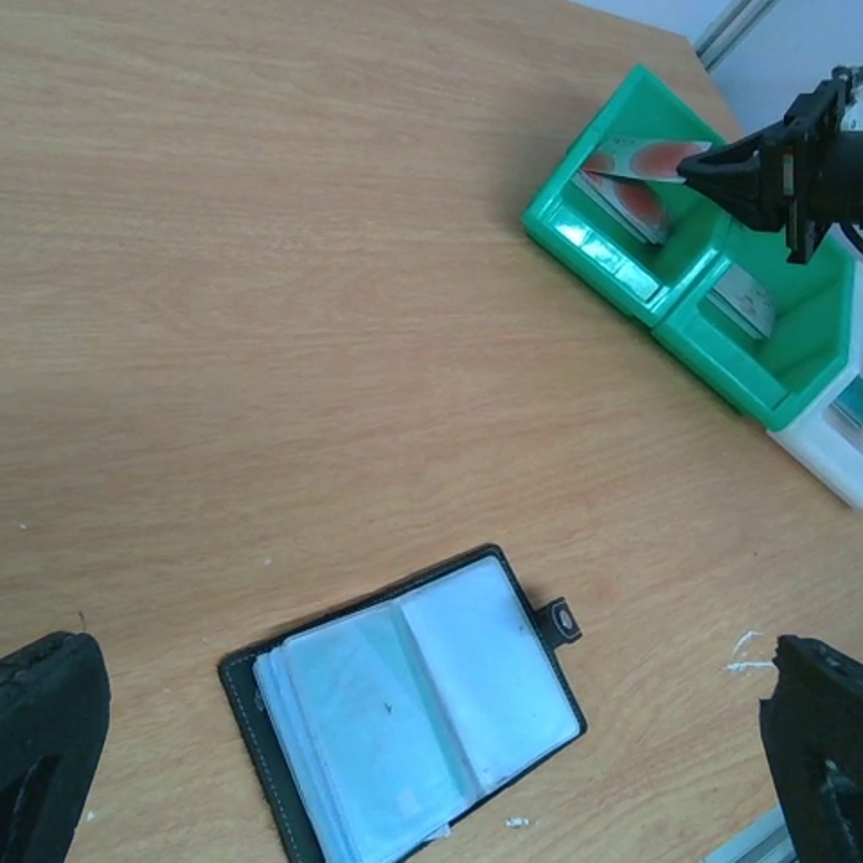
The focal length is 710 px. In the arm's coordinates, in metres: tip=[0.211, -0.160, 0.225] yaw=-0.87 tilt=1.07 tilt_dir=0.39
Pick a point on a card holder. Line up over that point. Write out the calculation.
Card holder: pixel (369, 709)
Where the gripper would land: (157, 777)
Error right in the picture ~ 0.079 m
Error up in the picture ~ 0.029 m
Picture right, in the arm's axes = (cos(yaw), sin(yaw)) = (cos(-0.87), sin(-0.87)) = (0.645, -0.764)
Picture up, in the arm's axes = (-sin(yaw), cos(yaw)) = (0.764, 0.645)
Move = error right * picture right + error up * picture up = 0.079 * (0.645, -0.764) + 0.029 * (0.764, 0.645) = (0.073, -0.042) m
Goal = tip + move = (0.211, -0.160) + (0.073, -0.042) = (0.284, -0.202) m
Distance to move = sqrt(0.073**2 + (-0.042)**2) = 0.084 m
Lined up before moving (within 0.02 m)? 0.084 >= 0.02, so no
